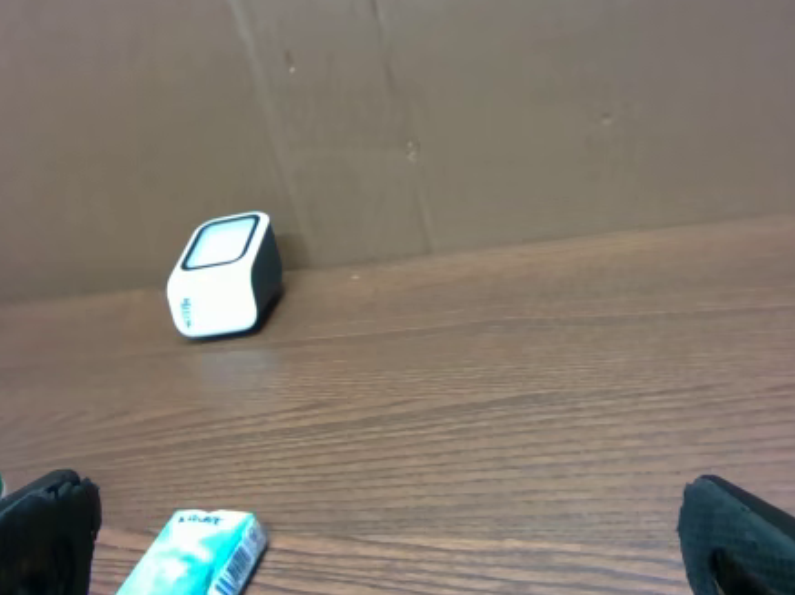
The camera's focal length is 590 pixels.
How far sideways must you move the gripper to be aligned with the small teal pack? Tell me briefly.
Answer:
0.106m to the left, approximately.
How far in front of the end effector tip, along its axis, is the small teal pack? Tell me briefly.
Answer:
0.133m along the approach axis.
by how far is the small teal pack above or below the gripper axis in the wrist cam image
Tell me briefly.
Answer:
Jog 0.182m down.
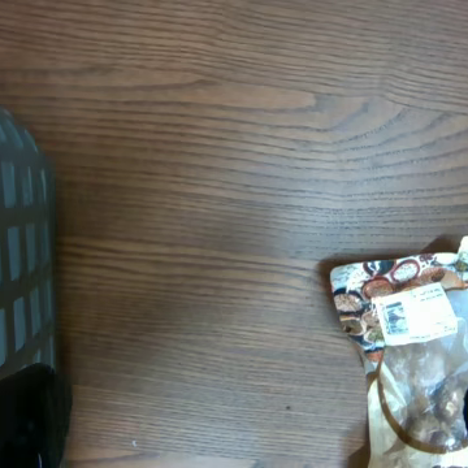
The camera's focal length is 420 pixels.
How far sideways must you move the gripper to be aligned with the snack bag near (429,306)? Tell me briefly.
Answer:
0.112m to the right, approximately.
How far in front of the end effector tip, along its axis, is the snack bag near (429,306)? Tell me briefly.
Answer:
0.167m along the approach axis.
